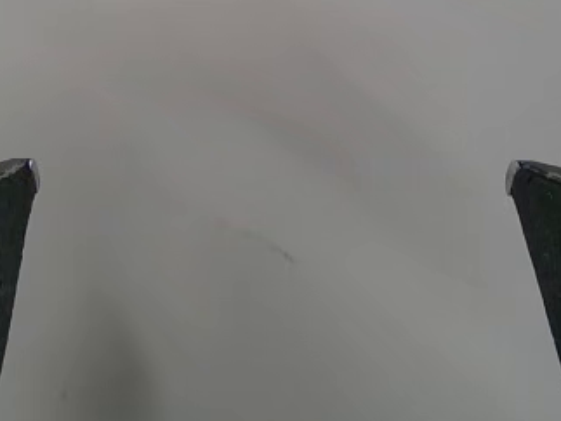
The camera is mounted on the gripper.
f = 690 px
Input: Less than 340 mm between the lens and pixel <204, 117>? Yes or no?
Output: yes
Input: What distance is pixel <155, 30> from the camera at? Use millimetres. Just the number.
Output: 211
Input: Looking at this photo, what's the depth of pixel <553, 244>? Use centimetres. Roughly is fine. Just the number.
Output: 10
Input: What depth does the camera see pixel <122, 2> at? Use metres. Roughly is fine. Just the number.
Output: 0.21
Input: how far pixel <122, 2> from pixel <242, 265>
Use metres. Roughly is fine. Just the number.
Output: 0.10
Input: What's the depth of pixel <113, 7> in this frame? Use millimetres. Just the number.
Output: 209
